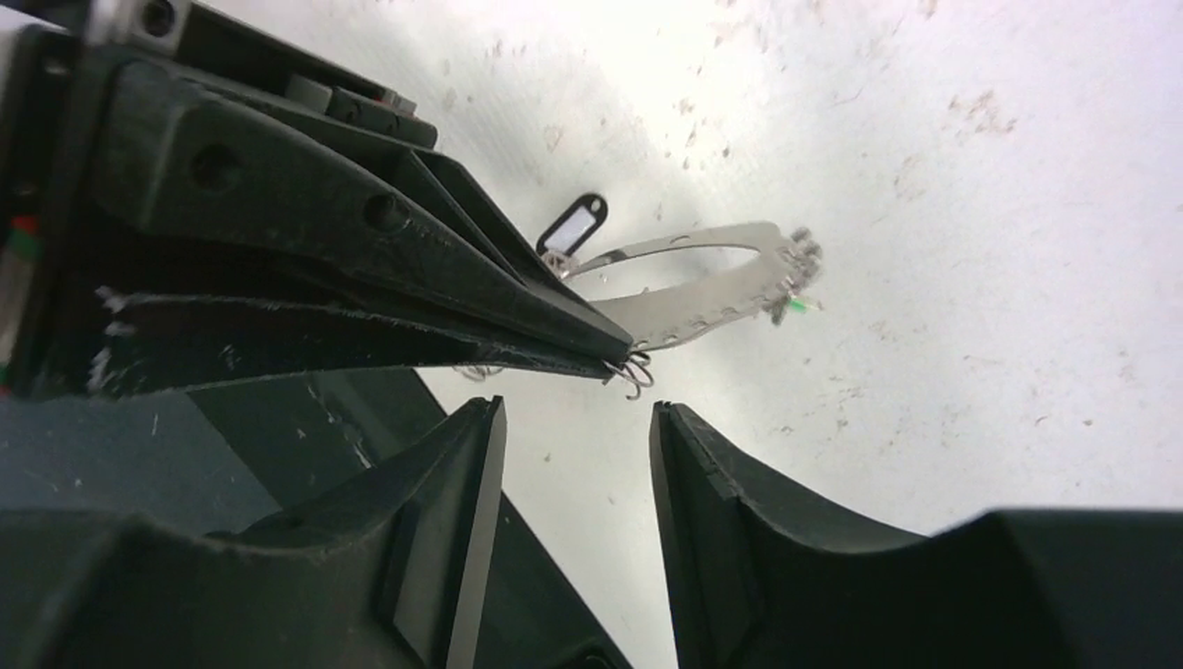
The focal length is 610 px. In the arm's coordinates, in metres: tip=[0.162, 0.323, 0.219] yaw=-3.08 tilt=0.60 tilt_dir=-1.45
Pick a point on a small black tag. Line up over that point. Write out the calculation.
Small black tag: pixel (572, 223)
Spot straight below the gripper: (595, 266)
Gap right in the picture ≈ -0.012 m
Gap up in the picture ≈ 0.025 m
Picture right, in the arm's axes = (cos(yaw), sin(yaw)) = (cos(-3.08), sin(-3.08)) = (-0.998, -0.062)
Picture up, in the arm's axes = (-sin(yaw), cos(yaw)) = (0.062, -0.998)
Move = gap right × picture right + gap up × picture up = -0.012 × (-0.998, -0.062) + 0.025 × (0.062, -0.998) = (0.014, -0.024) m
New position = tip + move = (0.162, 0.323) + (0.014, -0.024) = (0.176, 0.299) m
Length of the move = √(0.014² + (-0.024)²) = 0.028 m
Lined up to begin with (within 0.02 m)? 0.028 ≥ 0.02, so no
